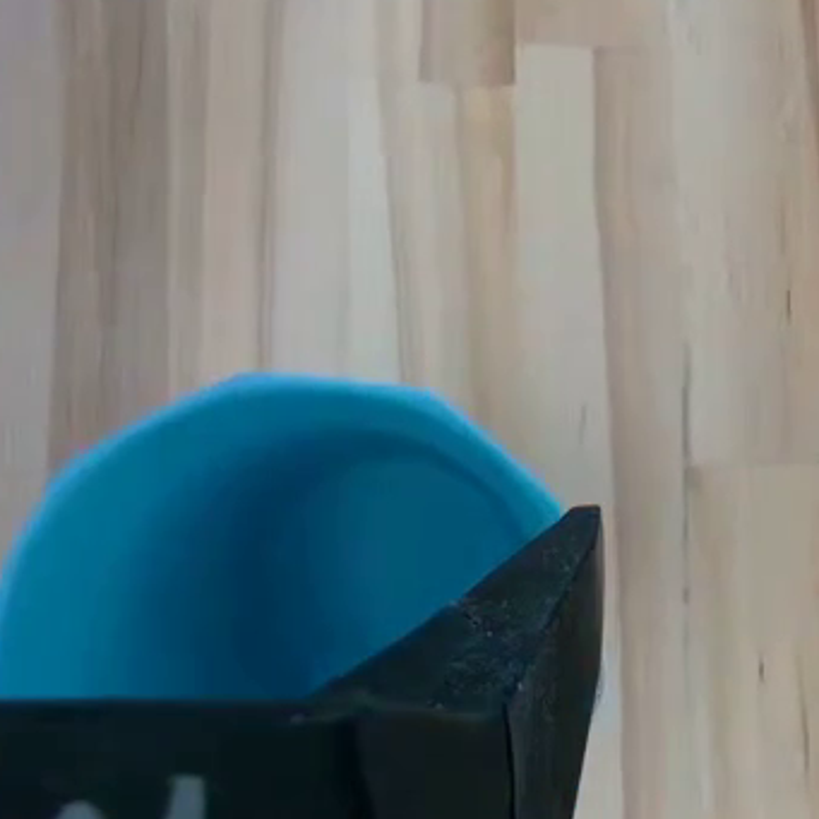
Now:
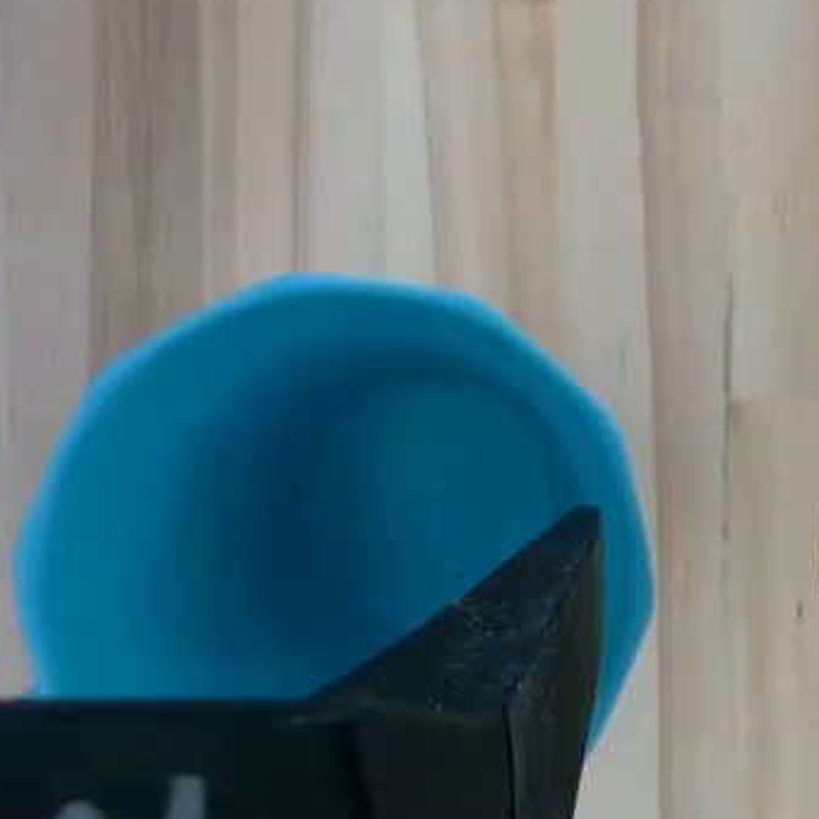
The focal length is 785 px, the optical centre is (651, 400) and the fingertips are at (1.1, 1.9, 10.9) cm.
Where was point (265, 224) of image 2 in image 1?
[229, 303]
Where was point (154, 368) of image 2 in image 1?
[112, 469]
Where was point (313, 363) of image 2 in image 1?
[272, 449]
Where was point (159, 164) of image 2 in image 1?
[126, 247]
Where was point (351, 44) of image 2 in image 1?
[317, 128]
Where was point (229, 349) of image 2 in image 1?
[187, 444]
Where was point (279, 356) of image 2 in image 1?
[238, 446]
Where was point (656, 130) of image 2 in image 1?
[614, 207]
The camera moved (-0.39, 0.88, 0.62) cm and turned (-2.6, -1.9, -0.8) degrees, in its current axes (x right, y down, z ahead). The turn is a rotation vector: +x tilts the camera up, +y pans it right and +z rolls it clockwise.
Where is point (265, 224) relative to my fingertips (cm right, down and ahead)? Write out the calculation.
Match in image 1: (229, 303)
Lens distortion: small
Without the rotation = (229, 303) rotated by (2.6, 1.9, 0.8) degrees = (261, 263)
Shift in y = 263 - 224 = 39 px
Pixels from centre = 263 - 400 = -137 px
Depth = (focal length * move down - pixels from centre * move ahead) / shift = (785 * 0.88 - (-137) * 0.62) / 39 = (690.8 - (-84.94)) / 39 = 775.74 / 39 = 19.9 cm
Right of the camera = (x - centre x) * depth / focal length = (265 - 651) * 19.9 / 785 = -9.8 cm
Down from the camera = (y - centre y) * depth / focal length = (224 - 400) * 19.9 / 785 = -4.5 cm
From the fingertips = (right, down, depth) - fingertips = (-9.8, -4.5, 19.9) - (1.1, 1.9, 10.9) = (-10.9, -6.4, 9.0) cm
Between the fingers? no
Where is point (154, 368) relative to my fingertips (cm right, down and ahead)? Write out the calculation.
Match in image 1: (112, 469)
Lens distortion: small
Without the rotation = (112, 469) rotated by (2.6, 1.9, 0.8) degrees = (150, 425)
Shift in y = 425 - 368 = 57 px
Pixels from centre = 425 - 400 = 25 px
Depth = (focal length * move down - pixels from centre * move ahead) / shift = (785 * 0.88 - 25 * 0.62) / 57 = (690.8 - 15.5) / 57 = 675.3 / 57 = 11.8 cm
Right of the camera = (x - centre x) * depth / focal length = (154 - 651) * 11.8 / 785 = -7.5 cm
Down from the camera = (y - centre y) * depth / focal length = (368 - 400) * 11.8 / 785 = -0.5 cm
From the fingertips = (right, down, depth) - fingertips = (-7.5, -0.5, 11.8) - (1.1, 1.9, 10.9) = (-8.6, -2.4, 0.9) cm
Between the fingers? no
